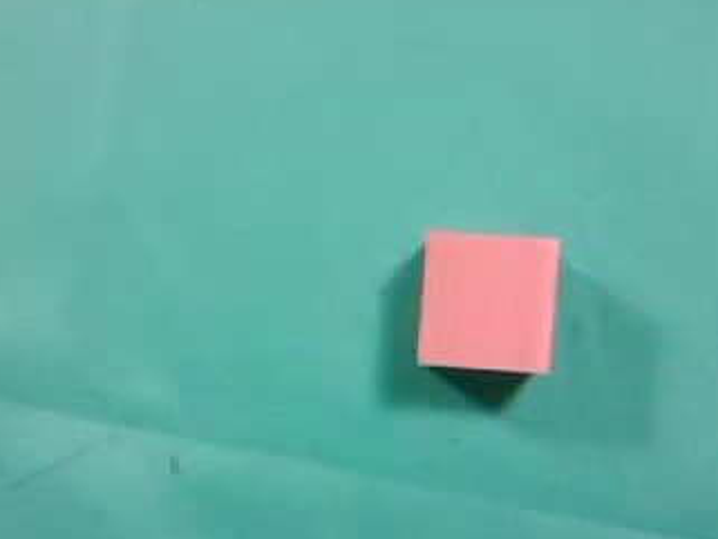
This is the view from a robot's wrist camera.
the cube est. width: 31 mm
